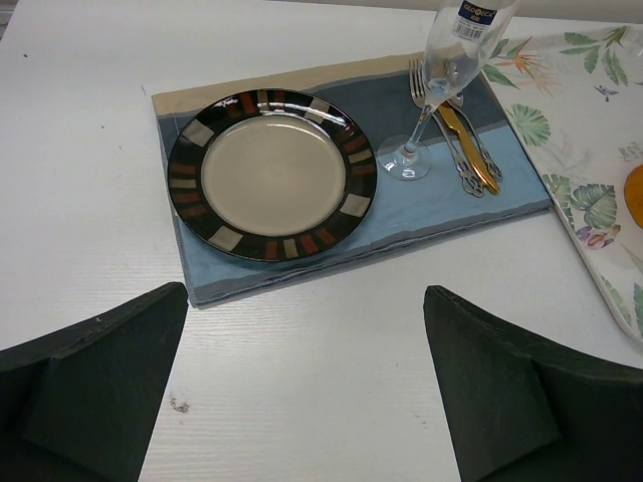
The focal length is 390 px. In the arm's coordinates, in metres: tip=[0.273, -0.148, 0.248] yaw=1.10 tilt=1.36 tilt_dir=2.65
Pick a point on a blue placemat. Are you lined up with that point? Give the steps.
Blue placemat: at (416, 211)
Spot straight below the gripper: (284, 383)
Offset right in the picture ≈ 0.134 m
Offset up in the picture ≈ 0.179 m
Picture right, in the arm's axes = (cos(yaw), sin(yaw)) = (cos(1.10), sin(1.10)) = (0.454, 0.891)
Picture up, in the arm's axes = (-sin(yaw), cos(yaw)) = (-0.891, 0.454)
Move = offset right × picture right + offset up × picture up = 0.134 × (0.454, 0.891) + 0.179 × (-0.891, 0.454) = (-0.099, 0.201) m
New position = tip + move = (0.273, -0.148) + (-0.099, 0.201) = (0.174, 0.053) m
Length of the move = √((-0.099)² + 0.201²) = 0.224 m
Lined up (within 0.02 m)? 0.224 ≥ 0.02, so no
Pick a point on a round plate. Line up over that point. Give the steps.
Round plate: at (273, 170)
Spot straight below the gripper: (284, 383)
Offset right in the picture ≈ -0.023 m
Offset up in the picture ≈ 0.221 m
Picture right, in the arm's axes = (cos(yaw), sin(yaw)) = (cos(1.10), sin(1.10)) = (0.454, 0.891)
Picture up, in the arm's axes = (-sin(yaw), cos(yaw)) = (-0.891, 0.454)
Move = offset right × picture right + offset up × picture up = -0.023 × (0.454, 0.891) + 0.221 × (-0.891, 0.454) = (-0.207, 0.080) m
New position = tip + move = (0.273, -0.148) + (-0.207, 0.080) = (0.066, -0.068) m
Length of the move = √((-0.207)² + 0.080²) = 0.222 m
Lined up before moving (within 0.02 m)? 0.222 ≥ 0.02, so no
